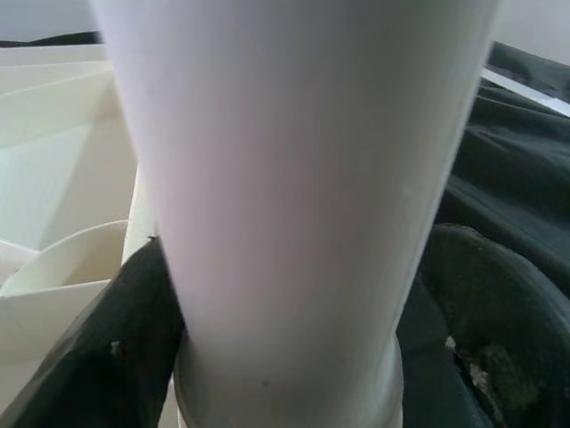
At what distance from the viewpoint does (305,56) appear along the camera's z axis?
1.50 inches

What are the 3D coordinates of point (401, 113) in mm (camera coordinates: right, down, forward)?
(14, -11, 42)

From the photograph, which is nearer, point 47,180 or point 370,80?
point 370,80

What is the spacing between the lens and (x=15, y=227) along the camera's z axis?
19.2 centimetres

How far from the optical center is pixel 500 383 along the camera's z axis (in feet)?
0.214

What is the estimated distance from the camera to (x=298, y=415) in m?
0.062

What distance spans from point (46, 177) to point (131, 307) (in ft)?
0.707

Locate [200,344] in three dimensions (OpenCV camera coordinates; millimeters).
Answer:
(-15, 24, 64)

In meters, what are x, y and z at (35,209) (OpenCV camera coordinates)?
(-0.144, -0.001, 0.206)

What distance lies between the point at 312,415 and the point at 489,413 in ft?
0.194

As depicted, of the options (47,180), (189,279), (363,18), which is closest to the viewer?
(363,18)

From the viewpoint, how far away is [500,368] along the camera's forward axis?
65 mm

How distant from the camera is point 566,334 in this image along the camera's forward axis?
2.19 inches

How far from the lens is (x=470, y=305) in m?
0.071

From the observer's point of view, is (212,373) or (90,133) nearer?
(212,373)

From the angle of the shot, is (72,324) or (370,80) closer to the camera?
(370,80)

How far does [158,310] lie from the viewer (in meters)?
0.065

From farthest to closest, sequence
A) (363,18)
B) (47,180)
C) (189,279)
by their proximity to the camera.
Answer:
(47,180), (189,279), (363,18)

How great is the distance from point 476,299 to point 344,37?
58mm

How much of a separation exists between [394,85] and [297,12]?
0.013 meters

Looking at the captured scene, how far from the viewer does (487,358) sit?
67 mm
